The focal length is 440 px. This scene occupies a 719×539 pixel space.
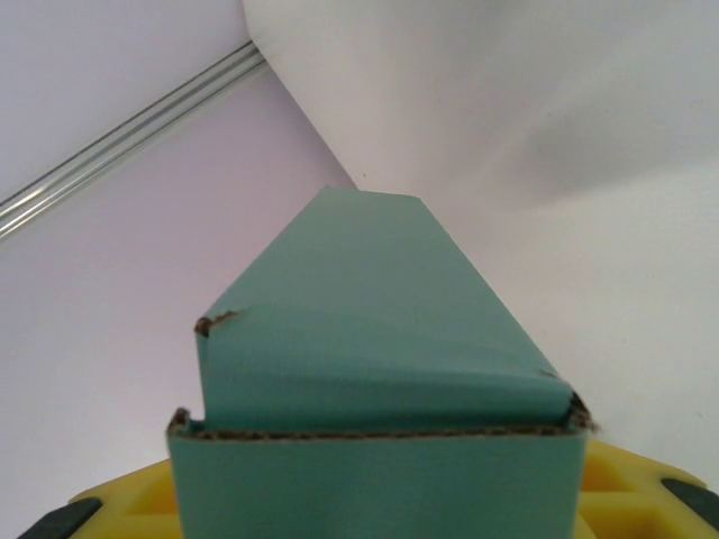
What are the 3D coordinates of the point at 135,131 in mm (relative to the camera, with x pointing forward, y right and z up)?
(645, -335, 203)

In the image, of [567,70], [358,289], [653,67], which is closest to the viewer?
[358,289]

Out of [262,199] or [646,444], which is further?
[262,199]

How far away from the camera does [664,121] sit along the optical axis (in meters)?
0.18

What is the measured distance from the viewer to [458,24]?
0.25 meters

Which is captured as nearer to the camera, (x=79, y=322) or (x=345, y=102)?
(x=345, y=102)

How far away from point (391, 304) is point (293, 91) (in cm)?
65.5

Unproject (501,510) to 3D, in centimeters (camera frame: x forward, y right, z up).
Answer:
(4.9, 1.6, -2.7)

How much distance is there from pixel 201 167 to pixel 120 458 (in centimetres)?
46.8

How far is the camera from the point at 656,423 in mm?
339

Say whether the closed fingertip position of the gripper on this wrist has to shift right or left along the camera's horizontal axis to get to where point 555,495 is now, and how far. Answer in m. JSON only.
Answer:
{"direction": "right", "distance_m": 0.021}

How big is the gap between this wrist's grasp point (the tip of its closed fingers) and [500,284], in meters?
0.38

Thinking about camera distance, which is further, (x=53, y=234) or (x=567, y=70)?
(x=53, y=234)

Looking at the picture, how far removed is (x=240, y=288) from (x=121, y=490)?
0.119 feet

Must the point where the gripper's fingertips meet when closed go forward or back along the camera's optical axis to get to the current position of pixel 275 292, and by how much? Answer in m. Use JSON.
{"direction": "back", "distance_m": 0.030}

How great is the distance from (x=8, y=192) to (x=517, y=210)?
0.67 metres

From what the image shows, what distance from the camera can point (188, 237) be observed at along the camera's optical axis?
26.64 inches

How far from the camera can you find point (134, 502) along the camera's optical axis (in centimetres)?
6.3

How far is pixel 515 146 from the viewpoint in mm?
278

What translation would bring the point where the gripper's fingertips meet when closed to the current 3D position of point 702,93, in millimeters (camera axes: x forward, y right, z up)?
(65, 124, 100)

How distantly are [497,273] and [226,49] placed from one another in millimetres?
521

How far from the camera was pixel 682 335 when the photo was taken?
24.6 centimetres

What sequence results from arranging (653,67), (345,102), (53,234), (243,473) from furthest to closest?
(53,234)
(345,102)
(653,67)
(243,473)

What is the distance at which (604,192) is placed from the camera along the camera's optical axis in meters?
0.23

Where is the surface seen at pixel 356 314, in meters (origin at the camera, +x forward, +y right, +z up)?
(0.060, -0.001, -0.006)

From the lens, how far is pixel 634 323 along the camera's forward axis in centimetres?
28.0

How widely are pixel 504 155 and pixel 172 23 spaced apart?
45.1 centimetres
